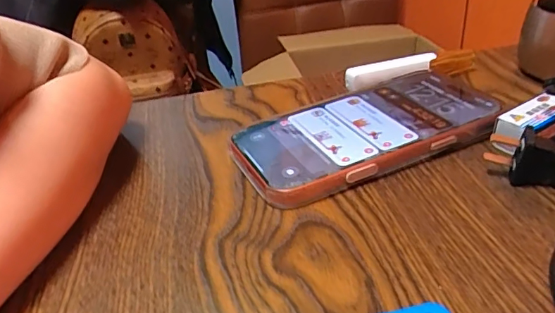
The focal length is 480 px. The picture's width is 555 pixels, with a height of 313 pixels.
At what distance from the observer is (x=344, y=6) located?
1.148m

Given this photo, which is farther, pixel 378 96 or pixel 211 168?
pixel 378 96

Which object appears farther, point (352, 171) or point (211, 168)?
point (211, 168)

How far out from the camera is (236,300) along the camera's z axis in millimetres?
205

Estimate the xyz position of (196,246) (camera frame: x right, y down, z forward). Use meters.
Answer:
(-0.040, 0.044, 0.235)

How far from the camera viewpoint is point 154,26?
86.9 centimetres

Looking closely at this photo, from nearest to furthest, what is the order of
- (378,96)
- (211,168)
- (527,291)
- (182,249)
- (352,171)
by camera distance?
(527,291)
(182,249)
(352,171)
(211,168)
(378,96)

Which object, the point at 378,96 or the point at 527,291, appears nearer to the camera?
the point at 527,291

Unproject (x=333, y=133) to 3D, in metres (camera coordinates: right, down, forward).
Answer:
(0.034, -0.014, 0.293)

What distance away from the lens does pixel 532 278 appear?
0.202 meters

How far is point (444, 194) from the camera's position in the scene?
0.837 feet

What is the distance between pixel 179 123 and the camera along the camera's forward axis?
350 millimetres

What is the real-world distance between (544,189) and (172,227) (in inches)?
7.64

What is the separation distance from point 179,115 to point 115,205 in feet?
0.356

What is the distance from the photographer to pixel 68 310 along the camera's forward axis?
0.682 ft

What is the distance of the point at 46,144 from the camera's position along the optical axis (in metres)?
0.234

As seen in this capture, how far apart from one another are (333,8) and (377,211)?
0.998 meters

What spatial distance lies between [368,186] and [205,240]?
93mm

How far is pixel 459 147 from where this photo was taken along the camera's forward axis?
288 millimetres

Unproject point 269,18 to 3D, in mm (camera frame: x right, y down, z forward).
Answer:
(-20, -334, 1168)

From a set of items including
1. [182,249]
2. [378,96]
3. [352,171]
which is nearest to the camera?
[182,249]

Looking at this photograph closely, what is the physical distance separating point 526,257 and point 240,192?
0.145 m

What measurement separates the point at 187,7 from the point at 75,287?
916mm
